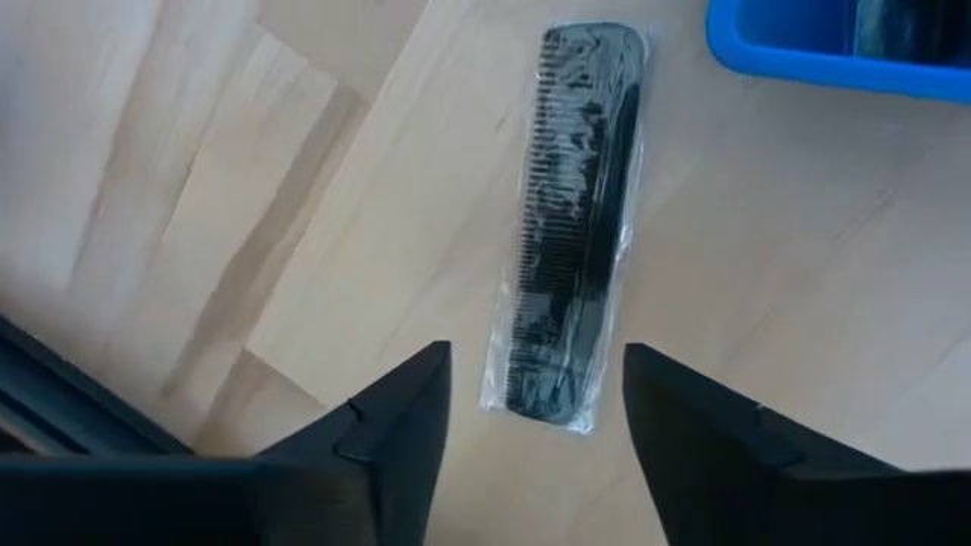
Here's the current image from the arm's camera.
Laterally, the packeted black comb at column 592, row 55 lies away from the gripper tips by 0.02m right.
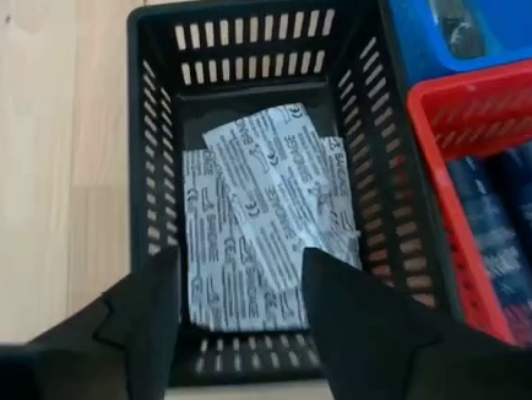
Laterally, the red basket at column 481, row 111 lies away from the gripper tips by 0.11m right.
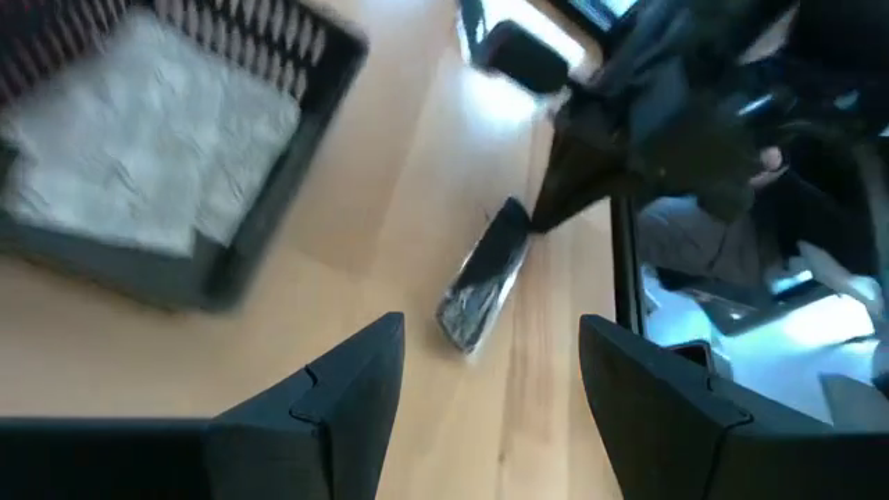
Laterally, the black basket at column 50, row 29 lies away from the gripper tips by 0.16m left.
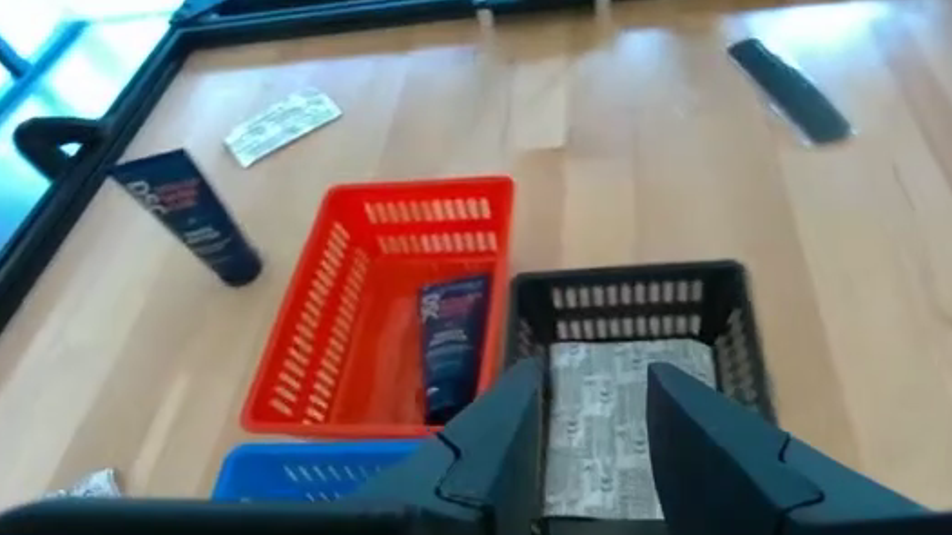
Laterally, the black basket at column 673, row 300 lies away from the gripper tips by 0.06m right.
